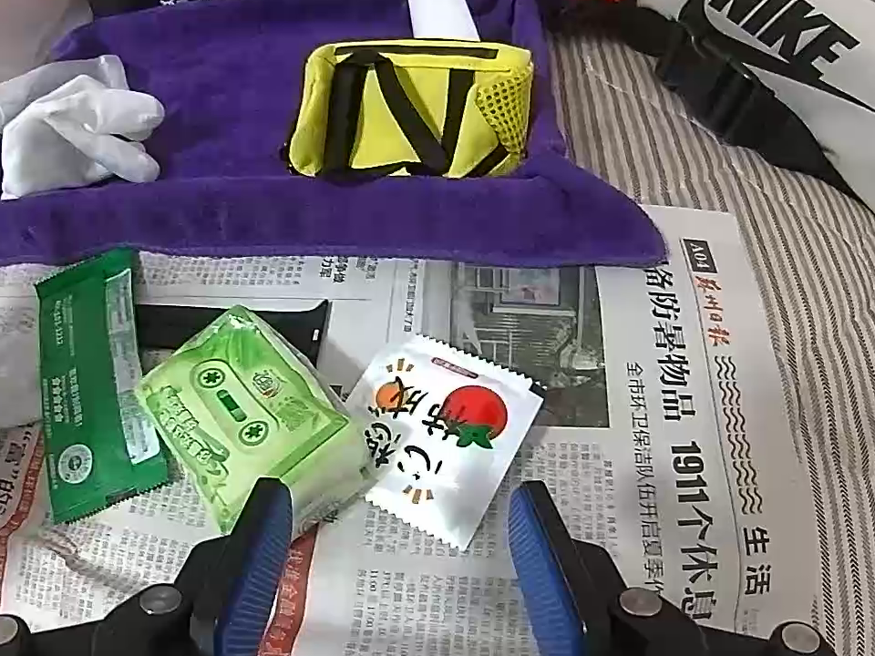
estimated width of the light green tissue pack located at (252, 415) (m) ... 0.05
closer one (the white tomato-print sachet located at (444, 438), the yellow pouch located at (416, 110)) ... white tomato-print sachet
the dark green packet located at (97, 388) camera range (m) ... 0.21
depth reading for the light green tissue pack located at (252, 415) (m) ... 0.17
